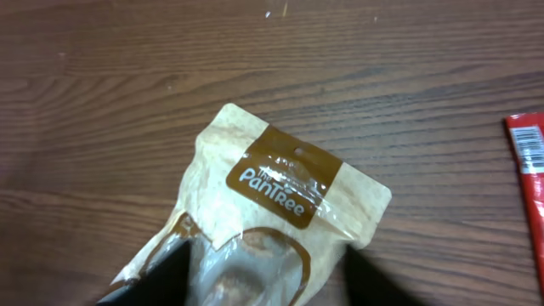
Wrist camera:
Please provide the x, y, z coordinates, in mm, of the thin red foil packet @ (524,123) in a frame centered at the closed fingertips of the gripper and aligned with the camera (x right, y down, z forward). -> [179, -55, 97]
